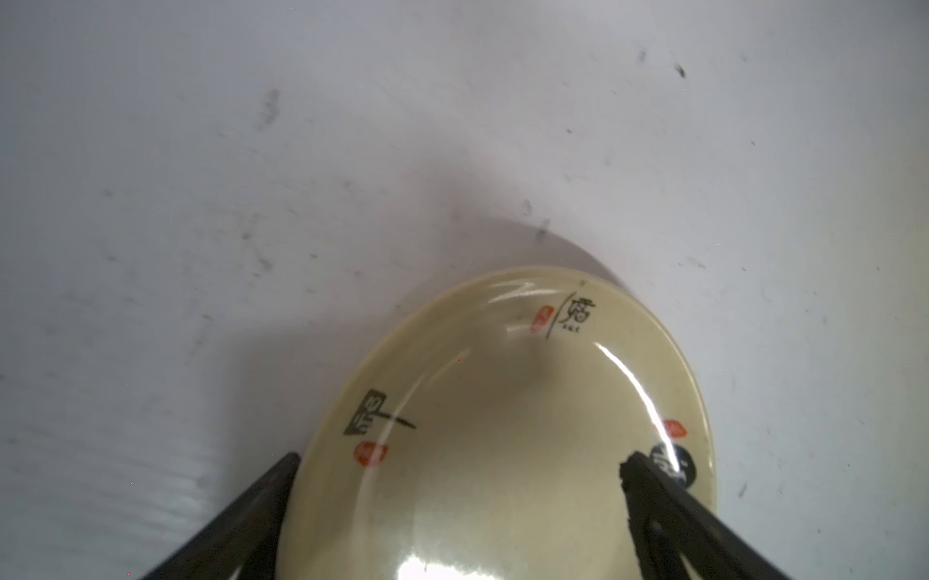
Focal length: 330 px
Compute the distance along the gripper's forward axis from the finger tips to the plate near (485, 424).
12 mm
